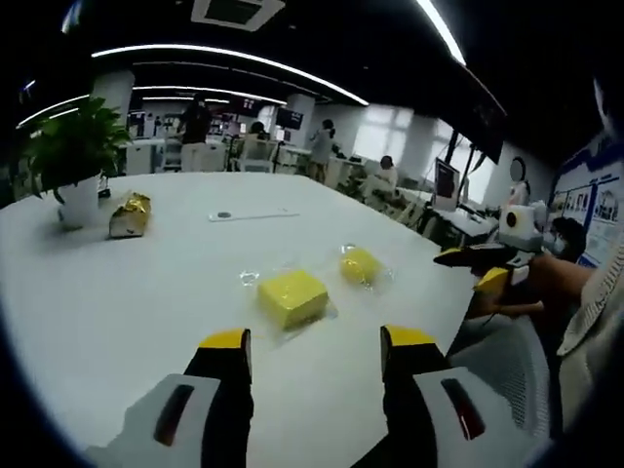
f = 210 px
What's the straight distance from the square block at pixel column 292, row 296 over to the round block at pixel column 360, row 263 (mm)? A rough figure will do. 183mm
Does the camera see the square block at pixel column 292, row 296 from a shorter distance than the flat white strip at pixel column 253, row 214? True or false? true
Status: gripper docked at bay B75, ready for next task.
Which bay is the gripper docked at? The gripper is docked at bay B75.
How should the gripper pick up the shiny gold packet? Grip it gently by its sides.
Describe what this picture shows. A two-fingered gripper with yellow tips faces a white table holding two yellow items in clear wrapping, a gold packet, a flat white strip and a potted plant, with people in an office behind.
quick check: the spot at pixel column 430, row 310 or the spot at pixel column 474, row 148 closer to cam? the spot at pixel column 430, row 310
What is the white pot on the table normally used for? It is normally used to hold a growing plant.
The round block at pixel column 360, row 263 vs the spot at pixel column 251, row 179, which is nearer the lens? the round block at pixel column 360, row 263
